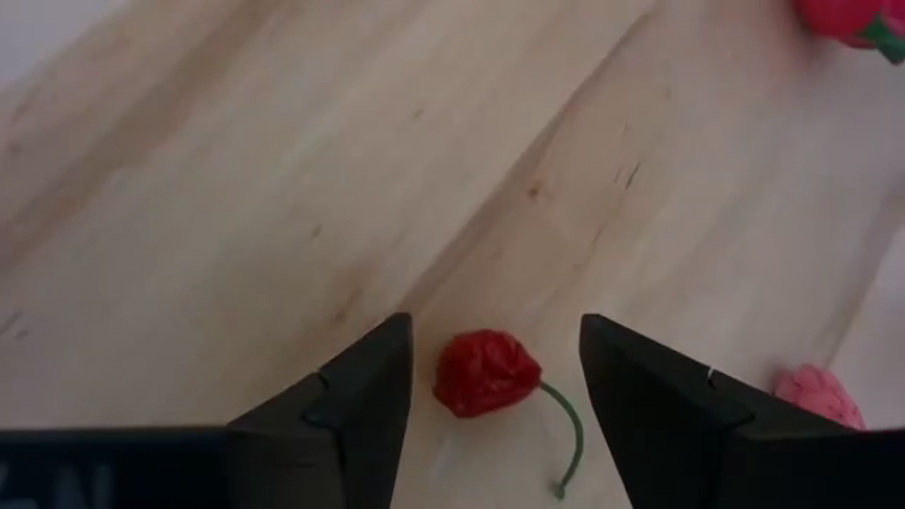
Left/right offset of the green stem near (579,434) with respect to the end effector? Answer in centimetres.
2.6 cm right.
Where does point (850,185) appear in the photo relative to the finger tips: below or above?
Above.
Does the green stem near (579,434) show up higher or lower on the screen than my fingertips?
Lower.
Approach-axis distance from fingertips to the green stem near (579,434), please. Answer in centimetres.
1.3 cm.
